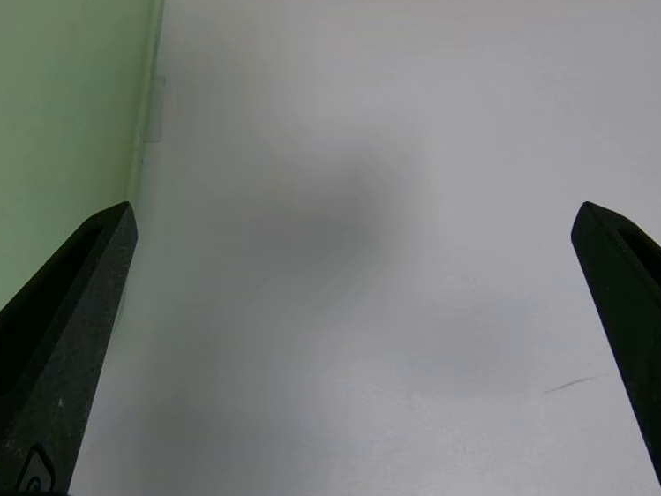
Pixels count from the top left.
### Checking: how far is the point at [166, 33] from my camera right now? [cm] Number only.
26.5

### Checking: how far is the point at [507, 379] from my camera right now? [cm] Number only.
25.5

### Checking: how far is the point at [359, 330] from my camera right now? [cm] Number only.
25.5

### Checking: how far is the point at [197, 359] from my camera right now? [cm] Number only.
25.1

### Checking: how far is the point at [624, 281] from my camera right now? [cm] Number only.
9.8

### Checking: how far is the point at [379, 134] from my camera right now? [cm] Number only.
26.4

